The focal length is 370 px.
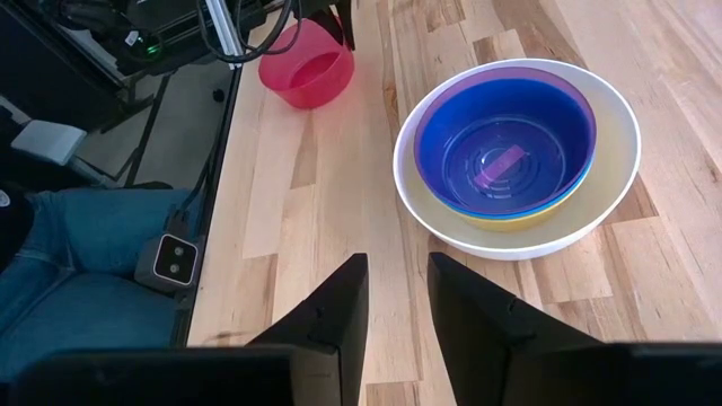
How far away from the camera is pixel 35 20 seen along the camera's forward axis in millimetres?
2133

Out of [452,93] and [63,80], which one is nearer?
[452,93]

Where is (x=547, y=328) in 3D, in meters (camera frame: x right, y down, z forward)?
(0.030, 0.021, 0.062)

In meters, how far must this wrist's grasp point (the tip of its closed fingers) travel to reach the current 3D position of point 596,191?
0.170

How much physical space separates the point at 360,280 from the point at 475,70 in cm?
25.4

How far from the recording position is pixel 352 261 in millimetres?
97

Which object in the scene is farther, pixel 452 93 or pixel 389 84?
pixel 389 84

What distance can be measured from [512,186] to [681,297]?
4.78 inches

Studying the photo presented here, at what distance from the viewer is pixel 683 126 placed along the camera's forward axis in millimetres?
271

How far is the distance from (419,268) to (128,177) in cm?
240.0

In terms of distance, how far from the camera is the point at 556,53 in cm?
34.4

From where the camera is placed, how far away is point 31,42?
6.876 ft

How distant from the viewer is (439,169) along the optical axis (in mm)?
283

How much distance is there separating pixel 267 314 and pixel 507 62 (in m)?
0.292

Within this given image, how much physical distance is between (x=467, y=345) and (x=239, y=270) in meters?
0.330

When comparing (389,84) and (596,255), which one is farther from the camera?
(389,84)

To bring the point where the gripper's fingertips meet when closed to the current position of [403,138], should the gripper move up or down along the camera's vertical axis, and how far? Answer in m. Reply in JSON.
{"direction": "up", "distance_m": 0.072}

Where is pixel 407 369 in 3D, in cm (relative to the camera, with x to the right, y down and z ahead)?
(2.8, 11.9, 26.5)

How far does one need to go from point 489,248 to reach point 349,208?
160 millimetres

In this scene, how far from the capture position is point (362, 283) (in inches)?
3.26

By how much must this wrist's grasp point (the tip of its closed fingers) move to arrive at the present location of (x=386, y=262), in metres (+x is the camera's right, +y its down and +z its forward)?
(0.004, 0.030, 0.202)

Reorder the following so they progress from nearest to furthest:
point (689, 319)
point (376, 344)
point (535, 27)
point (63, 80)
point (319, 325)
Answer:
point (319, 325) → point (689, 319) → point (376, 344) → point (535, 27) → point (63, 80)

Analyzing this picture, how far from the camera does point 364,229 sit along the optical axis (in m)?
0.333

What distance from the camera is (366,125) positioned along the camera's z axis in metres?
0.394

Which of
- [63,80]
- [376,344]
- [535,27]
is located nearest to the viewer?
[376,344]

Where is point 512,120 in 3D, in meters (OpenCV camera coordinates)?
(0.114, -0.067, 0.288)

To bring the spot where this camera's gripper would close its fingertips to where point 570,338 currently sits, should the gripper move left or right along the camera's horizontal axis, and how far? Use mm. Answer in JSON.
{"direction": "right", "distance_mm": 22}
